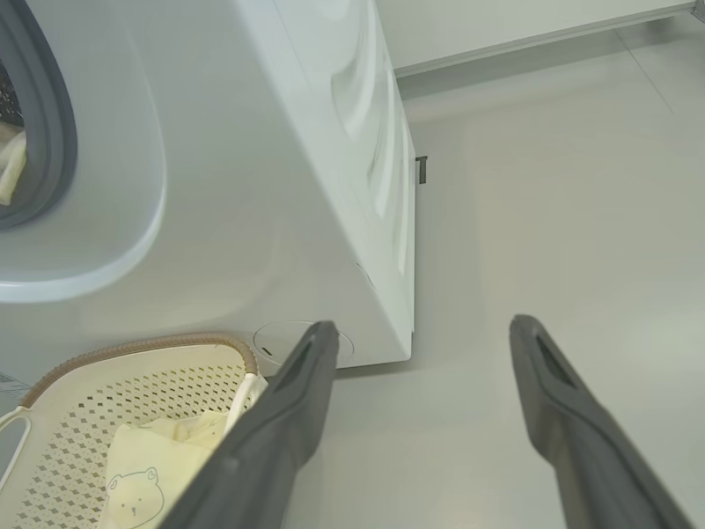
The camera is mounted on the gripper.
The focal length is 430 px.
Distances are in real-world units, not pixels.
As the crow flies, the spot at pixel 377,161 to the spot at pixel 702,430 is 0.423 m.
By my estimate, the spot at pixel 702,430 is 0.358 m from the camera.
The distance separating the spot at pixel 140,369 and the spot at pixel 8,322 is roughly 0.135 m.
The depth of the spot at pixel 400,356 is 0.492 m.
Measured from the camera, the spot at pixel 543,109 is 0.767 m away.
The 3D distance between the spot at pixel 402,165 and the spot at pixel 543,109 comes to 0.349 m.
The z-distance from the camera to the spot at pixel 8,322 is 0.501 m.
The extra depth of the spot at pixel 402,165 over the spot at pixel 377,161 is 0.138 m.
